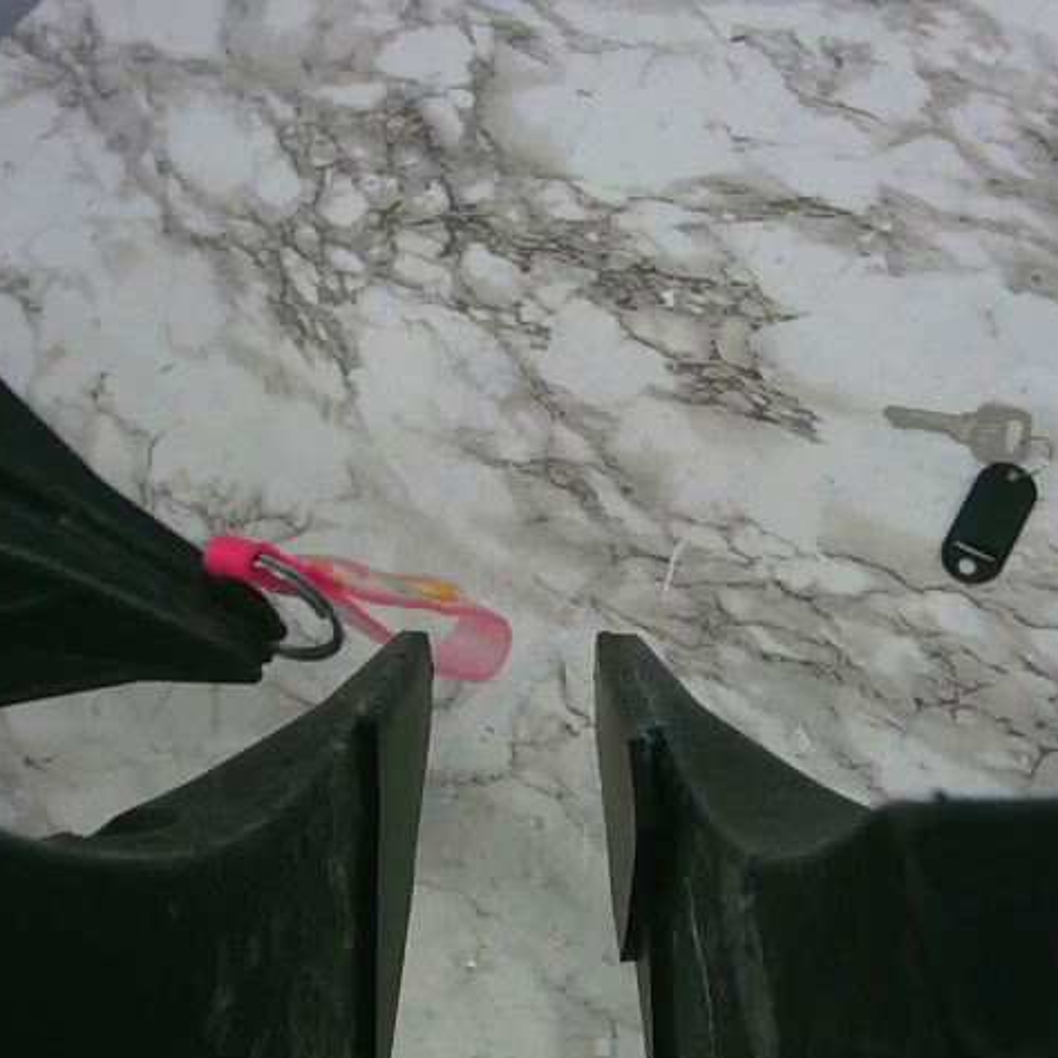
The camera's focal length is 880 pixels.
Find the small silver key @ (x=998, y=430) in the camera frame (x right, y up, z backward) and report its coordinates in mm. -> (169, 42, -331)
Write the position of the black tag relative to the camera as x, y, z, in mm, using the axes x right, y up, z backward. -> (161, 9, -320)
